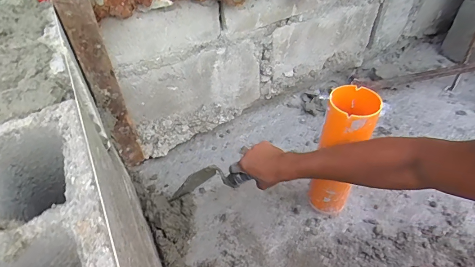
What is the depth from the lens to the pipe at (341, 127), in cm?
60.9
